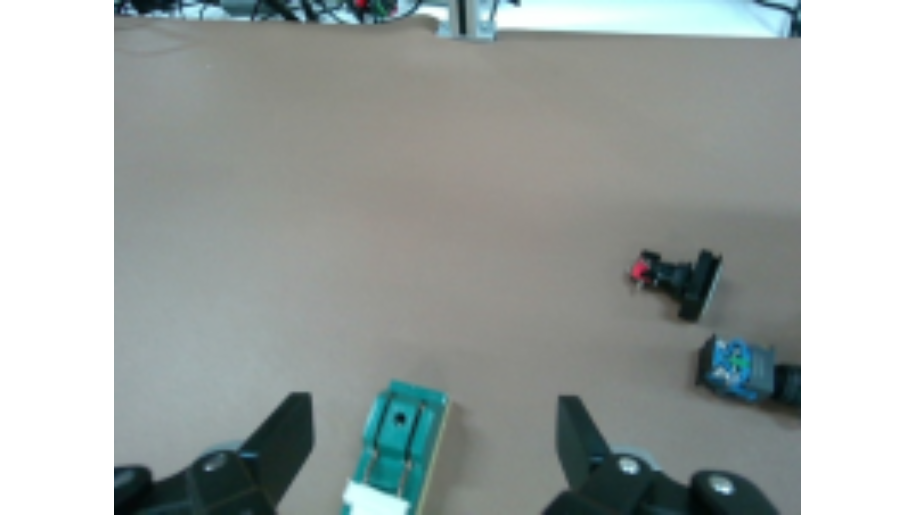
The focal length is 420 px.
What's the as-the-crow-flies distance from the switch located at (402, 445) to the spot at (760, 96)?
About 0.535 m

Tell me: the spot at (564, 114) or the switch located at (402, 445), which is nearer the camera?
The switch located at (402, 445)

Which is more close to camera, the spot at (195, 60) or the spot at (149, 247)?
The spot at (149, 247)

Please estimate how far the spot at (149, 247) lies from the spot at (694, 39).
About 0.693 m

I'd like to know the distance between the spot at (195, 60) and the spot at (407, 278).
About 0.511 m

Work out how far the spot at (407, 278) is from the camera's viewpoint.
About 0.377 m

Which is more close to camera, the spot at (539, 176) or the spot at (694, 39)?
The spot at (539, 176)

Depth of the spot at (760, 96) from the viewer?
About 0.475 m

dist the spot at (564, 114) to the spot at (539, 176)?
About 0.104 m

